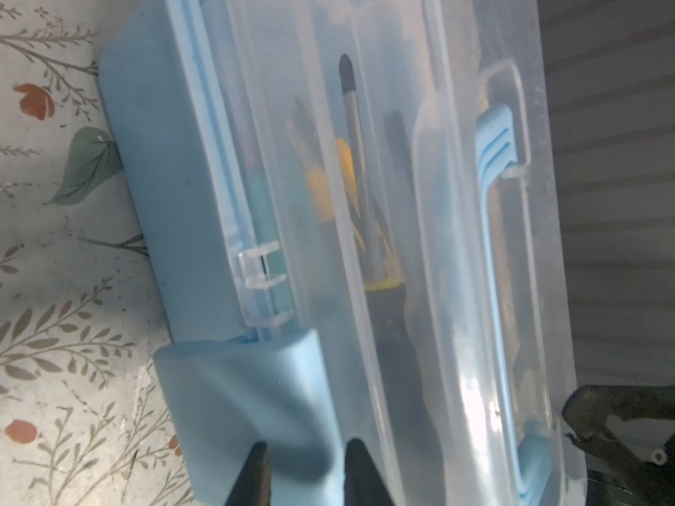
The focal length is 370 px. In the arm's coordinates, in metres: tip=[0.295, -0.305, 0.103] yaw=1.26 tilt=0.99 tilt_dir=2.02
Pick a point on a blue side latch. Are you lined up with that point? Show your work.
Blue side latch: at (252, 394)
Where the gripper would land, going straight down: (303, 465)
Gap right in the picture ≈ -0.008 m
Gap up in the picture ≈ 0.016 m
Picture right, in the arm's axes = (cos(yaw), sin(yaw)) = (cos(1.26), sin(1.26)) = (0.306, 0.952)
Picture up, in the arm's axes = (-sin(yaw), cos(yaw)) = (-0.952, 0.306)
Move = gap right × picture right + gap up × picture up = -0.008 × (0.306, 0.952) + 0.016 × (-0.952, 0.306) = (-0.018, -0.003) m
Target = tip + move = (0.295, -0.305) + (-0.018, -0.003) = (0.277, -0.308) m
Distance to move = √((-0.018)² + (-0.003)²) = 0.018 m
Lined up (within 0.02 m)? 0.018 < 0.02, so yes
